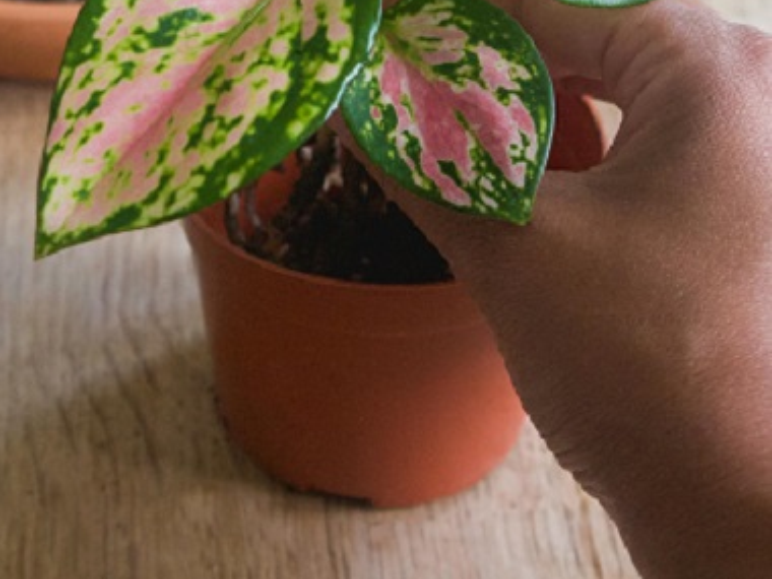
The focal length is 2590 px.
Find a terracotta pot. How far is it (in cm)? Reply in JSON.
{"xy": [360, 368], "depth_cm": 60.6}
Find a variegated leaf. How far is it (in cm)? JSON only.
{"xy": [204, 59], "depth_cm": 48.6}
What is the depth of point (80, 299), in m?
0.711
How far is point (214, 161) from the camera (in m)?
0.470
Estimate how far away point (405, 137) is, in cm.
52.0
